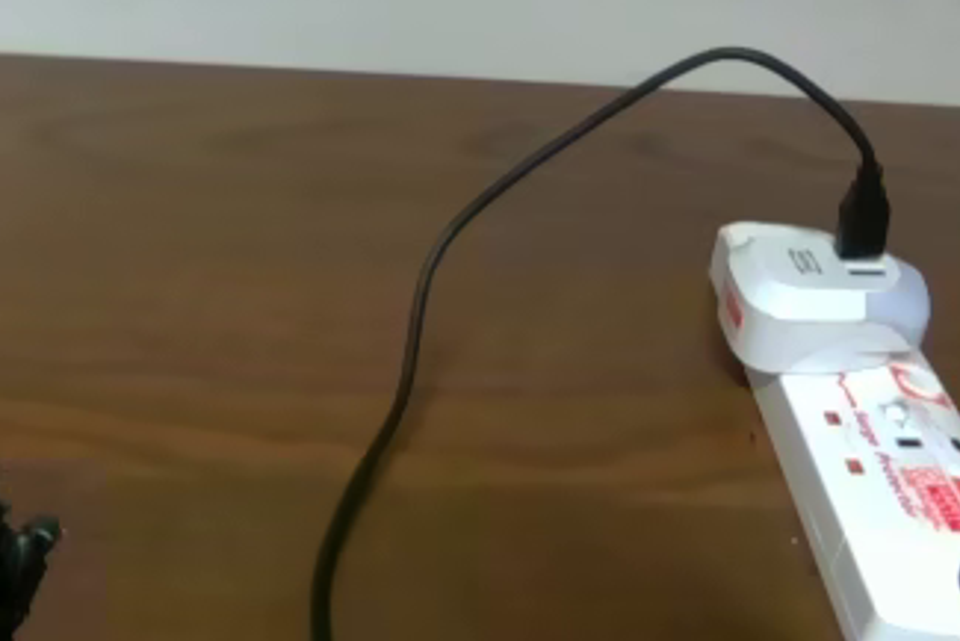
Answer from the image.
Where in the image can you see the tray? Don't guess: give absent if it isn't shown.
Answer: absent
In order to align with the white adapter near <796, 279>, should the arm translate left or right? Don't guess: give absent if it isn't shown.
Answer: Right for the white adapter near <796, 279>.
